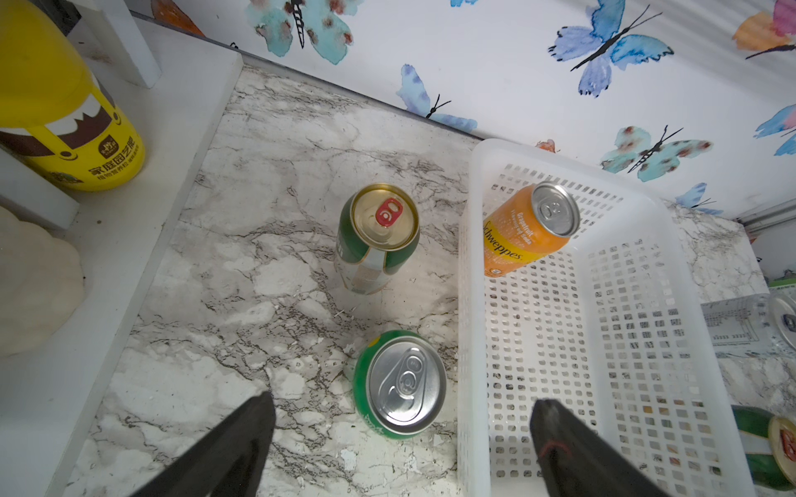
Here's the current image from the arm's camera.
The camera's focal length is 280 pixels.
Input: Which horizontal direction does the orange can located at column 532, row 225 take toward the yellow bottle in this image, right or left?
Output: Left.
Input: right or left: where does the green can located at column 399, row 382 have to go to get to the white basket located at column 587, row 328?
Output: Right.
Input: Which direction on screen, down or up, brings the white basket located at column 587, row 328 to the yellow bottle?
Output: Up.
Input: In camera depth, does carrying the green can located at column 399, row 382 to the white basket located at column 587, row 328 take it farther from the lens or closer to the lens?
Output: Farther.
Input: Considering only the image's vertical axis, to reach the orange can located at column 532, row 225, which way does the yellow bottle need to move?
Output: Down.
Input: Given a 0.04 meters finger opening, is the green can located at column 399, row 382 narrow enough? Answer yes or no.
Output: No.
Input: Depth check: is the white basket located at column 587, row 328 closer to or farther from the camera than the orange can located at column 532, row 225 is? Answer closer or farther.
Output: Farther.
